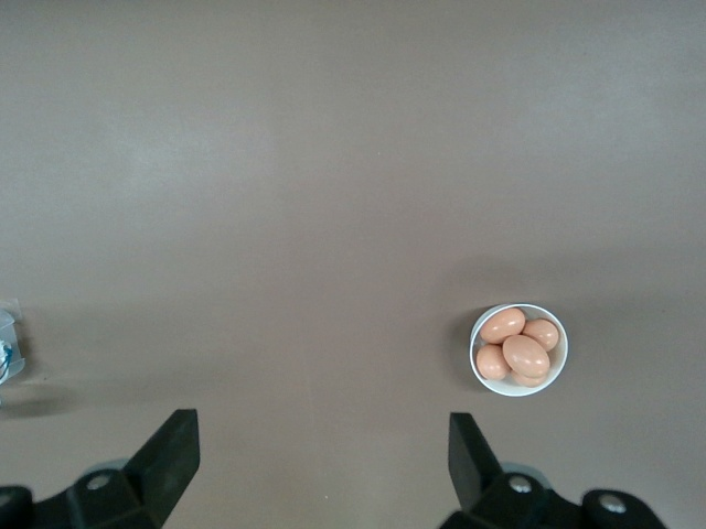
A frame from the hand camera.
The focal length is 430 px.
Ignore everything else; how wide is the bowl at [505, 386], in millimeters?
roughly 117 mm
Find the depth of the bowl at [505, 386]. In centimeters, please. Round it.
roughly 53 cm
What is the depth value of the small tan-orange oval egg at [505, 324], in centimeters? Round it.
roughly 52 cm
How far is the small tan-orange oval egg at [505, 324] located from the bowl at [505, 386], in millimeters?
roughly 79 mm
